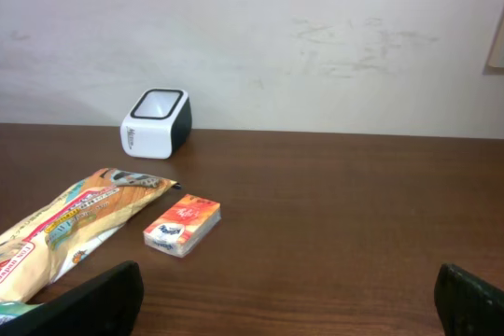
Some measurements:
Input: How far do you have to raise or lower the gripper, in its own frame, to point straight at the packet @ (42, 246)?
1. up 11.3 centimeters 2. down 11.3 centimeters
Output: 2. down 11.3 centimeters
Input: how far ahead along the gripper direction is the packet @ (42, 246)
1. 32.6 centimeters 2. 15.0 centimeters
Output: 2. 15.0 centimeters
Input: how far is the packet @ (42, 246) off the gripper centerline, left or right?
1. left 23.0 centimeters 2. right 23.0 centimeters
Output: 1. left 23.0 centimeters
